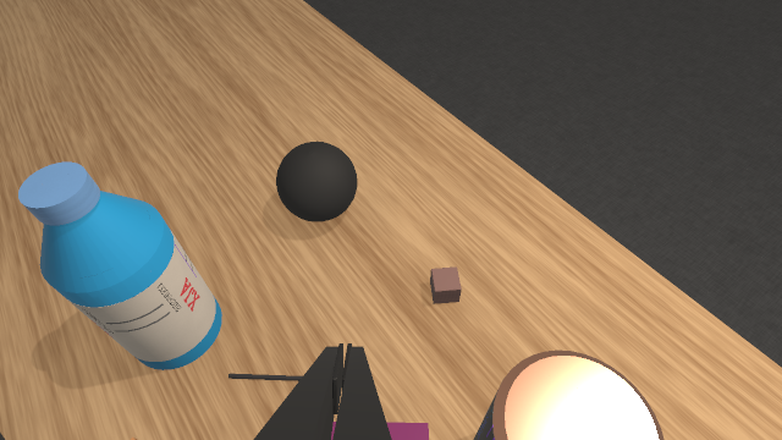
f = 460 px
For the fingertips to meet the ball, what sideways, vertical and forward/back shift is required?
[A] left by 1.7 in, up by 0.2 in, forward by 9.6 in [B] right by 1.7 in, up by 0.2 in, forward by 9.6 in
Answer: A
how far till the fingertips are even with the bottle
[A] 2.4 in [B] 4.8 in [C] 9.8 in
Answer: B
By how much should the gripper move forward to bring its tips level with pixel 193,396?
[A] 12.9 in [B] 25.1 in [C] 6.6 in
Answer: C
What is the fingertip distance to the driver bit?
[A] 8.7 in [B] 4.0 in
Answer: A
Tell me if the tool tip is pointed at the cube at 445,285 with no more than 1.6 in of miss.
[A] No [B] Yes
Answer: A
